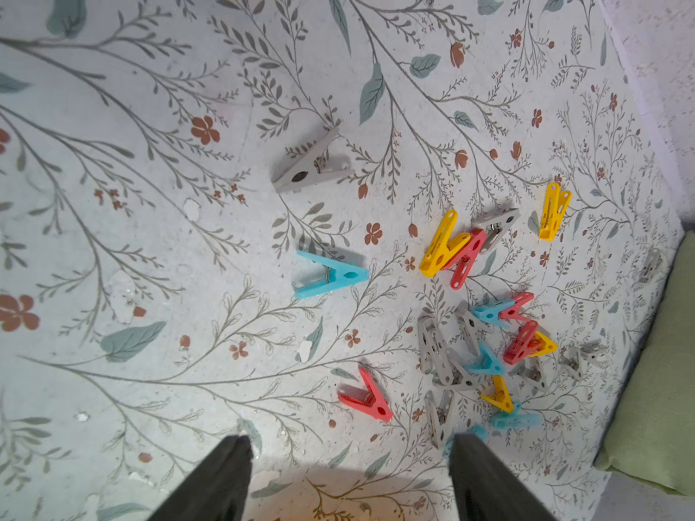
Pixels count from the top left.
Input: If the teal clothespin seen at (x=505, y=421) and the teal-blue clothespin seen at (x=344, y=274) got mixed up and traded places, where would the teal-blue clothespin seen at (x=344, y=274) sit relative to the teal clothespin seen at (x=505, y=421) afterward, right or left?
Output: Right.
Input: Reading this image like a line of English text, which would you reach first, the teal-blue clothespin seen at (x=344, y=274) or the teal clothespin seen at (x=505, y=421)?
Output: The teal-blue clothespin.
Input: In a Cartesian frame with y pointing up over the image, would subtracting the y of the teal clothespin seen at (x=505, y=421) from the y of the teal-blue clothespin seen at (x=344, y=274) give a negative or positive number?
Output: Positive.
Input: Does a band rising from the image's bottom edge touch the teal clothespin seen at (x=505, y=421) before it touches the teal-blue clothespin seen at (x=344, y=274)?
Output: Yes.
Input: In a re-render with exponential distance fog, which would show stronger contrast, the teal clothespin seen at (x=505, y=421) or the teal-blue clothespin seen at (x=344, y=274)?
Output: The teal-blue clothespin.
